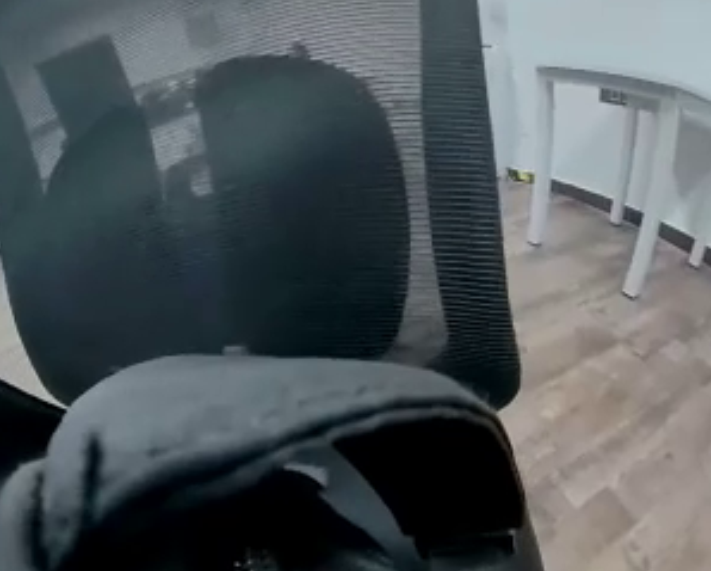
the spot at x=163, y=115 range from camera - 26.1 centimeters
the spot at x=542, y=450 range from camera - 77.4 centimeters
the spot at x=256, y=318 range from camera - 27.9 centimeters
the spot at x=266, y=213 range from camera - 26.6 centimeters
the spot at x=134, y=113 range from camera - 26.1 centimeters
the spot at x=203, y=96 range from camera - 26.0 centimeters
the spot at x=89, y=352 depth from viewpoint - 28.4 centimeters
